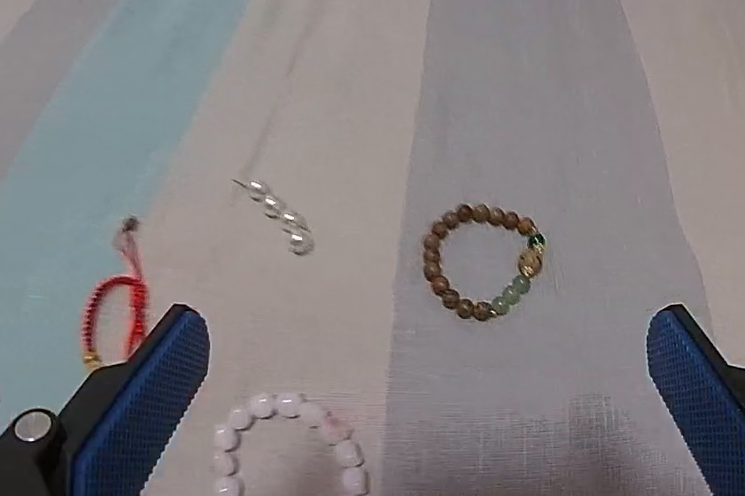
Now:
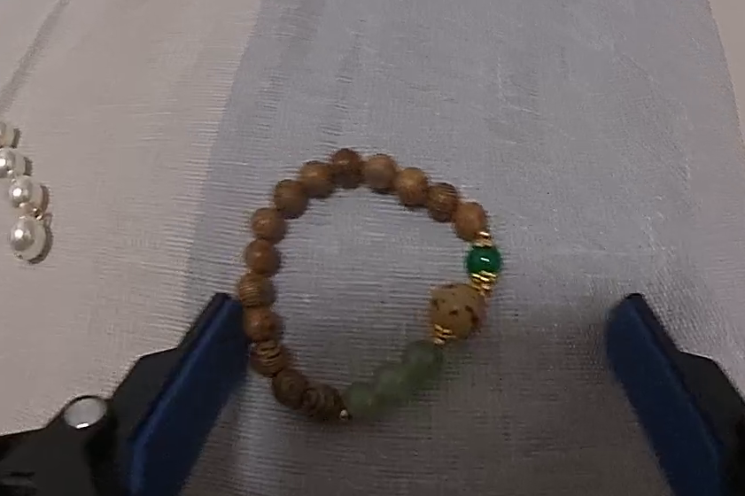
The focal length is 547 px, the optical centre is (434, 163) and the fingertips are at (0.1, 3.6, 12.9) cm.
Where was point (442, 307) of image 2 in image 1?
[524, 260]
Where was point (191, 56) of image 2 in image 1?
[378, 153]
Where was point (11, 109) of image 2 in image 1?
[256, 174]
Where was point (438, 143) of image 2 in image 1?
[516, 197]
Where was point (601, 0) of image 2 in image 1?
[598, 123]
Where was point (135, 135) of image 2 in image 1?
[356, 194]
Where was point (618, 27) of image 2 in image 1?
[607, 142]
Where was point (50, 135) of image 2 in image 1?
[297, 190]
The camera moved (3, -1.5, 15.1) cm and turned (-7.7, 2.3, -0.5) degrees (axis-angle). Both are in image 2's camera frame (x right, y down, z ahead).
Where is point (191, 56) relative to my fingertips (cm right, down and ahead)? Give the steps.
Match in image 1: (378, 153)
Lens distortion: too large to triangulate
Depth by eye: about 15.1 cm
Right of the camera: about -7.3 cm
Down from the camera: about -3.2 cm
Offset = (right, down, depth) - fingertips = (-7.3, -3.2, 15.1) - (0.1, 3.6, 12.9) = (-7.4, -6.8, 2.2) cm
Between the fingers? no
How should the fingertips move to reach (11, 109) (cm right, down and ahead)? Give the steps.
Match in image 1: (256, 174)
Lens distortion: too large to triangulate
Depth by eye: about 14.2 cm
Right of the camera: about -14.2 cm
Down from the camera: about -1.8 cm
Offset = (right, down, depth) - fingertips = (-14.2, -1.8, 14.2) - (0.1, 3.6, 12.9) = (-14.3, -5.4, 1.3) cm
Between the fingers? no
